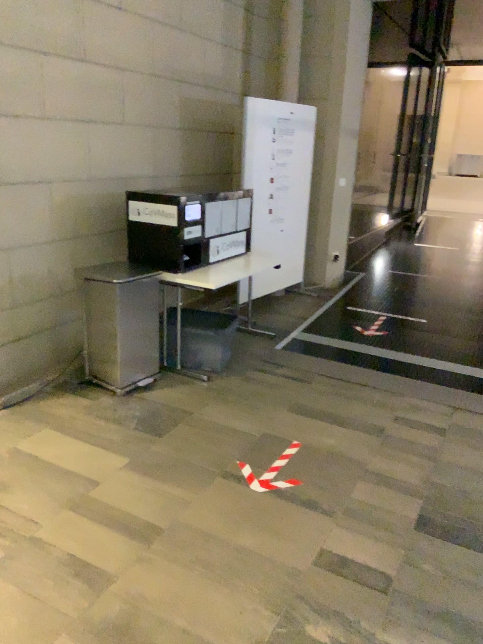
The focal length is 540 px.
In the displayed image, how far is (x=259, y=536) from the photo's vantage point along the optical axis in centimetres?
225

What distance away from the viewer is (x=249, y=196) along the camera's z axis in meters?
4.51

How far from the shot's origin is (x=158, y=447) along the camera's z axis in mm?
2857

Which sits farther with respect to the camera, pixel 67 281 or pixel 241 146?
pixel 241 146

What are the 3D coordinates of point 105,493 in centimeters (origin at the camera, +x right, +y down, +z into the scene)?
(-62, 82, 247)

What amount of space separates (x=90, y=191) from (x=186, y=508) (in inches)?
97.3

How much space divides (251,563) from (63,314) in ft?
7.87

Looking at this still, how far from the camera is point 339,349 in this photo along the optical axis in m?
4.24

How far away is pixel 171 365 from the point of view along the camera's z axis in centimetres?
390

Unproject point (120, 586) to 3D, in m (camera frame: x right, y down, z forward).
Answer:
(-0.44, 0.99, 1.97)

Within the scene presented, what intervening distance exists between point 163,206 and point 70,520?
6.99 feet

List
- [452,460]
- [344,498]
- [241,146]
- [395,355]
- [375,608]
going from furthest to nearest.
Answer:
[241,146], [395,355], [452,460], [344,498], [375,608]

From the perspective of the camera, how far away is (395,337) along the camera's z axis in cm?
459

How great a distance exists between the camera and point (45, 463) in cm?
268

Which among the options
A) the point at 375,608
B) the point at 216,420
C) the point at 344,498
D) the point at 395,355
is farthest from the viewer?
the point at 395,355

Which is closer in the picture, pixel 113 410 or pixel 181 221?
pixel 113 410

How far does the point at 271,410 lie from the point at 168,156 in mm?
2569

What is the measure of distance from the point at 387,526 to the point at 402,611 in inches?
18.1

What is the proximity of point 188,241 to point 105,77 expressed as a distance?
1.32m

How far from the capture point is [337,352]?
4199mm

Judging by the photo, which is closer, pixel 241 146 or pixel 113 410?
pixel 113 410

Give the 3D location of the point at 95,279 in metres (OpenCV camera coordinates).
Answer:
(-0.90, -0.22, 3.36)

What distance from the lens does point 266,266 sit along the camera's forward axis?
16.2 ft
